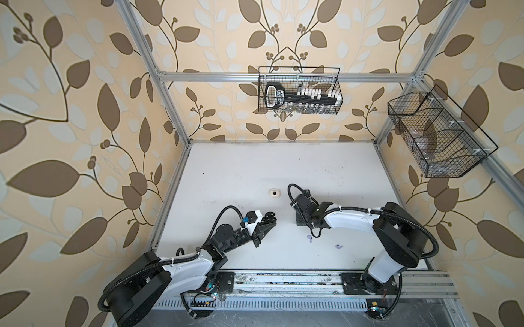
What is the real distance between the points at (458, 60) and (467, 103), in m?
0.17
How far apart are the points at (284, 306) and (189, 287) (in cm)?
34.6
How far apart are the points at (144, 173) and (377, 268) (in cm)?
94.7
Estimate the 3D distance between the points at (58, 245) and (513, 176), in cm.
124.7
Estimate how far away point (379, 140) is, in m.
1.22
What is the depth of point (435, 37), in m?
0.80
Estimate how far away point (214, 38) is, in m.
0.83
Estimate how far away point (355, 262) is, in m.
0.80
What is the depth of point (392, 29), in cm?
79.8
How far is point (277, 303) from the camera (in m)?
0.71
